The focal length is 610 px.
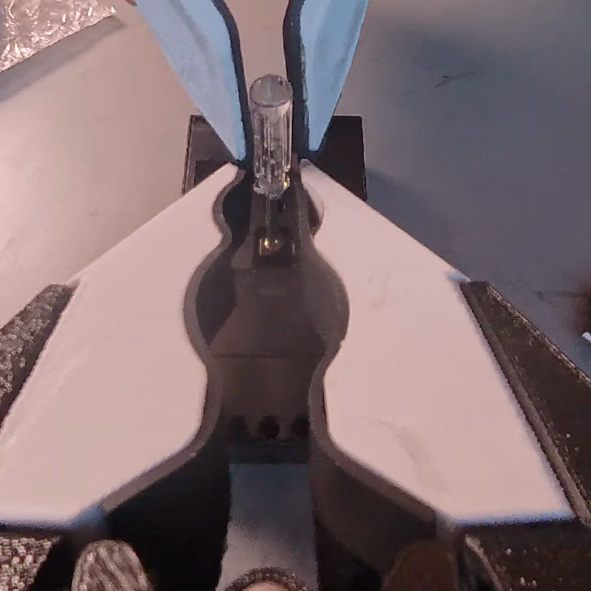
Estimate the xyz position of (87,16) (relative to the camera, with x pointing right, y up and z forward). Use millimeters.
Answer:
(-85, 116, 236)

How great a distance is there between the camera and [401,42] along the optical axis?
24.0 cm

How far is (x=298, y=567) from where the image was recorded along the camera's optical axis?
0.163m

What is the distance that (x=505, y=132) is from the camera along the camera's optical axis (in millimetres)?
222

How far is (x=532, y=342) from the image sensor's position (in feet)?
0.287

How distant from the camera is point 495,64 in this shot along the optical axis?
0.236 meters

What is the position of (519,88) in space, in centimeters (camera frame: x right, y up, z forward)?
(8.7, 8.2, 23.1)

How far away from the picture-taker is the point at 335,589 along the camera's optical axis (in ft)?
0.528

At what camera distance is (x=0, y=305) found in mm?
190

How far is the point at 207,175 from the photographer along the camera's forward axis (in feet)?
0.584

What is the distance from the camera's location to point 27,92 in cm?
22.5
